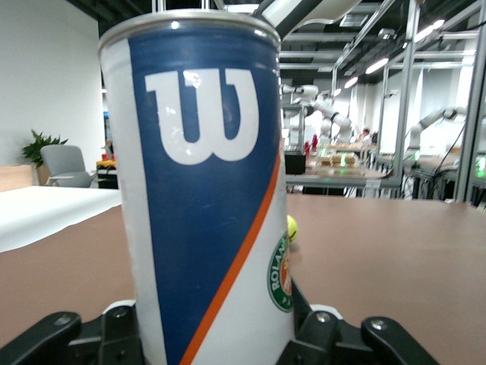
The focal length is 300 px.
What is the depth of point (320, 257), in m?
0.568
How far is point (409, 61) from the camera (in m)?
1.621
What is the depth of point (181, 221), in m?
0.093
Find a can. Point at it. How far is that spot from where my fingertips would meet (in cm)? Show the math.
Where the fingertips would meet: pixel (226, 297), depth ≈ 16.4 cm
Can: pixel (191, 75), depth ≈ 8.8 cm
Forward = object depth - fingertip depth = 8.8 - 16.4 = -7.6 cm
Right of the fingertips ≈ -0.6 cm
Down from the fingertips ≈ -9.5 cm
Total distance = √(forward² + right² + down²) = √((-7.6)² + (-0.6)² + (-9.5)²) = 12.2 cm
